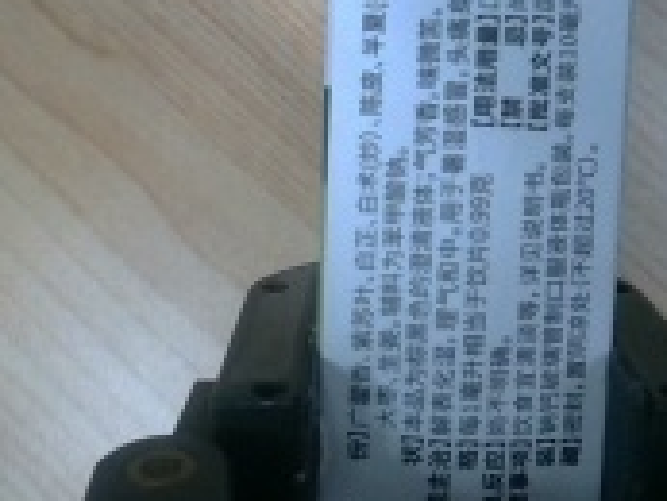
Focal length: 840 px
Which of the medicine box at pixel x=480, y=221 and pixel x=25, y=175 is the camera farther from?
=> Seen from the camera, of the medicine box at pixel x=480, y=221 and pixel x=25, y=175 the further one is pixel x=25, y=175.
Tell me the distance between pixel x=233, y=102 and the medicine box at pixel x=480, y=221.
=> From pixel x=233, y=102 to the medicine box at pixel x=480, y=221 it is 10.4 centimeters.
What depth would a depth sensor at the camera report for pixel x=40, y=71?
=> From the look of it, pixel x=40, y=71 is 17.6 centimeters from the camera.
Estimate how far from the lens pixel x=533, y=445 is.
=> Looking through the camera, pixel x=533, y=445 is about 8.2 centimeters away.
